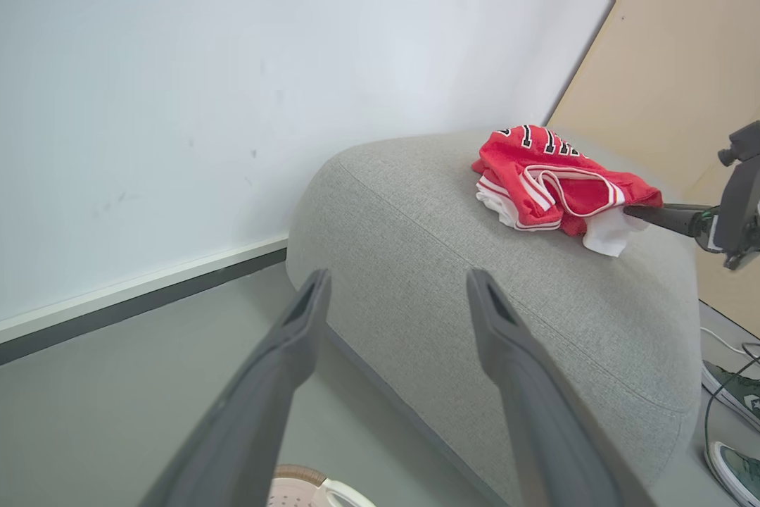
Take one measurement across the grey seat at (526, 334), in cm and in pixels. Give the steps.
Real span ≈ 50.3 cm
Edge pixels: (295, 212), (694, 424)
Span in the image = √((694 - 295)² + (424 - 212)²) = 452 px
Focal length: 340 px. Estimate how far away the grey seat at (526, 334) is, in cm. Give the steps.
Depth = focal length · real span / span in the image = 340 · 50.3 / 452 = 37.8 cm
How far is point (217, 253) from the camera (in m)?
0.568
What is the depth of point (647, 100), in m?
1.206
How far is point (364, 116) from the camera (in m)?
0.633
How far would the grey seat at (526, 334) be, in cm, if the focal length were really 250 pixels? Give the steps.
Depth = focal length · real span / span in the image = 250 · 50.3 / 452 = 27.8 cm
